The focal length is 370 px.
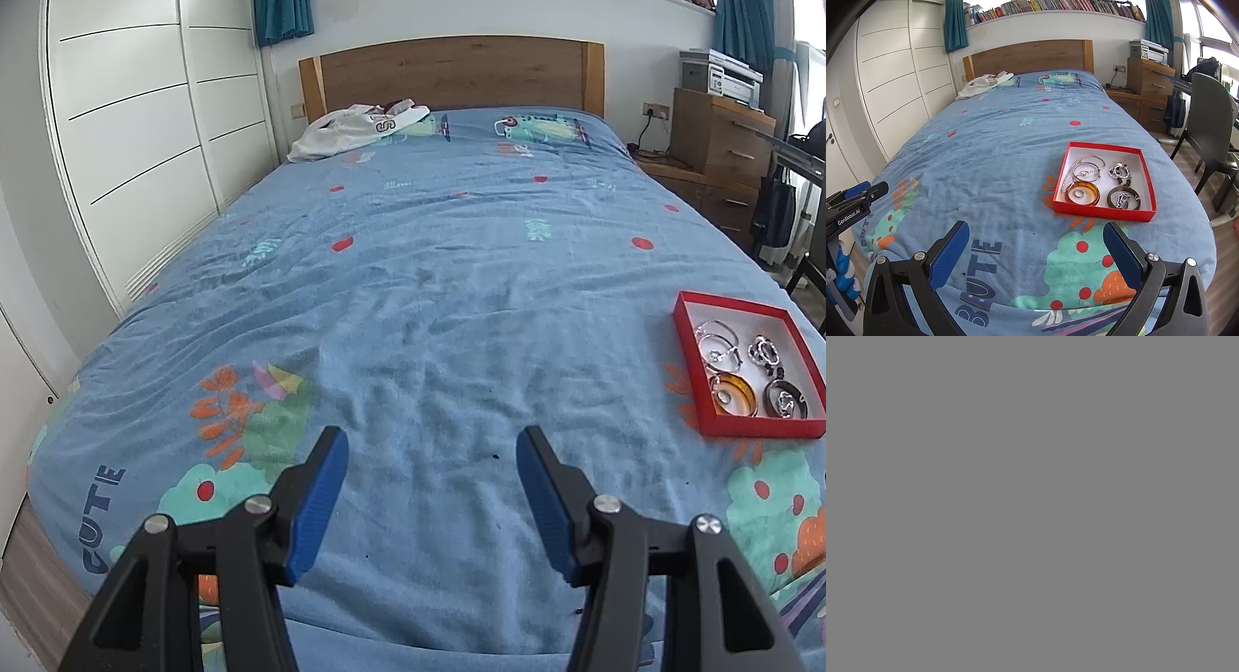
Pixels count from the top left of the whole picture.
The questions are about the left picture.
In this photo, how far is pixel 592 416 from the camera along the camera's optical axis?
311 millimetres

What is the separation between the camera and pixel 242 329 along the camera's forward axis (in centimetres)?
47.7

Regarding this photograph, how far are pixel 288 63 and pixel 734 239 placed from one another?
103.92 inches

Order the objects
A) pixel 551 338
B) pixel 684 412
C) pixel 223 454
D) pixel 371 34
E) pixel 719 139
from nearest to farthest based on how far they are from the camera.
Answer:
pixel 684 412 → pixel 223 454 → pixel 551 338 → pixel 719 139 → pixel 371 34

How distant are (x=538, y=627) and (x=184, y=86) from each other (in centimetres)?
180.2

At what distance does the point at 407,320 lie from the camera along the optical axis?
1.470ft

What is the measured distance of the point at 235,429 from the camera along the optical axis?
359mm

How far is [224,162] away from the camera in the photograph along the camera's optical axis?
1.411 meters

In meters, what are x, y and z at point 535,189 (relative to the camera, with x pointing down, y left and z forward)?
(-0.352, -0.290, 0.790)

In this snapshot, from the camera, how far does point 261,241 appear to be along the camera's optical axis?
0.718m

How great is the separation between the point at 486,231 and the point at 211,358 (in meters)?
0.490

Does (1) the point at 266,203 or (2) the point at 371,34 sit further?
(2) the point at 371,34

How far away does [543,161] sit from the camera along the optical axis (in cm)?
99.8

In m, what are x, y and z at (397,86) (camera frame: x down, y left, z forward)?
(-1.259, 0.097, 1.541)

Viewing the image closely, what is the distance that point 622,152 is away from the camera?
1.159m

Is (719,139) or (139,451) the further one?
(719,139)

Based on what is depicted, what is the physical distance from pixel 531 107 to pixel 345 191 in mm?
1050

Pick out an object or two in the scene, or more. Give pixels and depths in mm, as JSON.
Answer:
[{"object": "white garment", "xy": [355, 129], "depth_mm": 1341}, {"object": "bed", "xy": [414, 270], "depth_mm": 533}, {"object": "wooden headboard", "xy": [456, 76], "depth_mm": 1468}]
